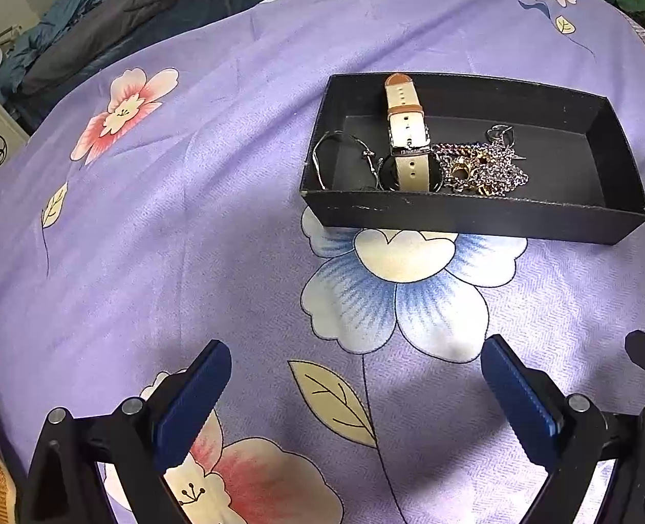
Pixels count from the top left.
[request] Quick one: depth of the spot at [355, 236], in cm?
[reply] 18.6
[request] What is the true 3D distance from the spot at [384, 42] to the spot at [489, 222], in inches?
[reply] 7.0
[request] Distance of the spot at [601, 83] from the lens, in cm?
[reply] 16.9
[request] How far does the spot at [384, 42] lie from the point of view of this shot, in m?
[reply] 0.211
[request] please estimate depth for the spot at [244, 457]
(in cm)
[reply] 15.2
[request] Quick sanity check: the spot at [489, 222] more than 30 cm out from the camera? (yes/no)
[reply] no
